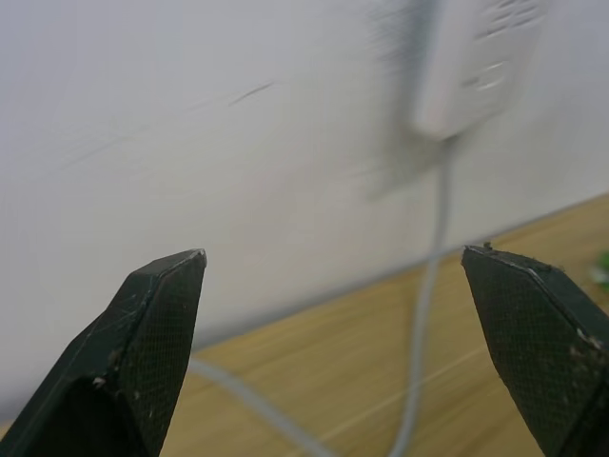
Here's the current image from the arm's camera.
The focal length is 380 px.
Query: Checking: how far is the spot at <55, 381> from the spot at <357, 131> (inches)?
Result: It comes to 9.0 inches.
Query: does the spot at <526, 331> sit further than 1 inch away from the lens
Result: Yep
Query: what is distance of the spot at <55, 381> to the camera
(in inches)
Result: I'd say 2.2 inches.
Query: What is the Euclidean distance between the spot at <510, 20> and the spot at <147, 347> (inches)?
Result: Roughly 10.4 inches.
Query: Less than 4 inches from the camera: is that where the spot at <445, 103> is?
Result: Nope
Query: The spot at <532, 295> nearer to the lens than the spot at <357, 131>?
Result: Yep
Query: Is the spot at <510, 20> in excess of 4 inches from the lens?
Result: Yep
